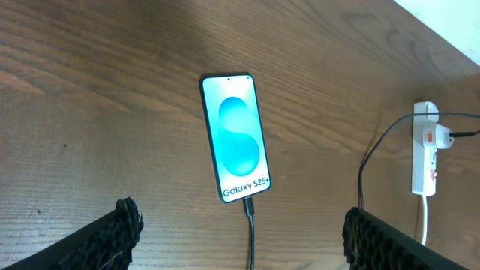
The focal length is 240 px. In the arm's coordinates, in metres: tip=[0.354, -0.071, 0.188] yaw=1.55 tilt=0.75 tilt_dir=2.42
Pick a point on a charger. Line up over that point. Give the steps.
Charger: pixel (249, 208)
Spot straight below the gripper: (147, 179)
Error right in the image ≈ 0.127 m
Error up in the image ≈ -0.041 m
Image right, in the arm's axes = (cos(yaw), sin(yaw)) = (cos(1.55), sin(1.55)) = (0.021, 1.000)
Image up, in the arm's axes = (-sin(yaw), cos(yaw)) = (-1.000, 0.021)
Move = error right · image right + error up · image up = 0.127 · (0.021, 1.000) + (-0.041) · (-1.000, 0.021) = (0.044, 0.126) m
Target = tip + move = (0.354, -0.071) + (0.044, 0.126) = (0.398, 0.055) m
Length of the move = √(0.044² + 0.126²) = 0.133 m
Lined up to begin with (within 0.02 m)? 0.133 ≥ 0.02, so no
